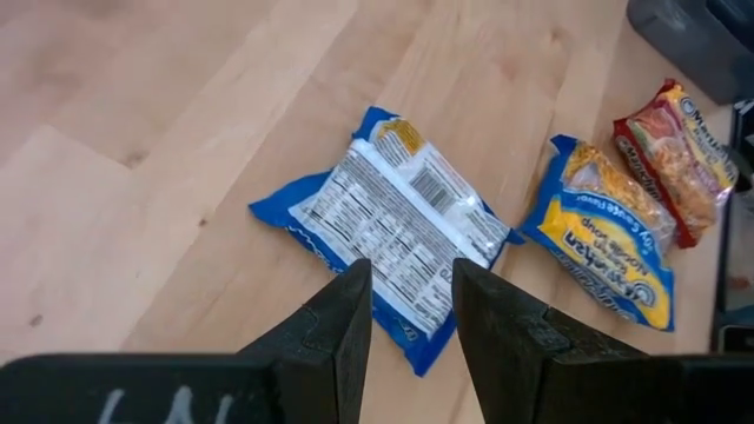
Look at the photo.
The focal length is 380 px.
lateral correction for the red-orange packet located at (x=683, y=154):
Right
tool tip to the blue-and-yellow packet located at (x=607, y=237) along axis:
0.160 meters
the blue-and-yellow packet located at (x=607, y=237) lateral offset:
Right 0.156 meters
sideways offset of the blue packet located at (x=395, y=230) from fingertips:
Left 0.002 meters
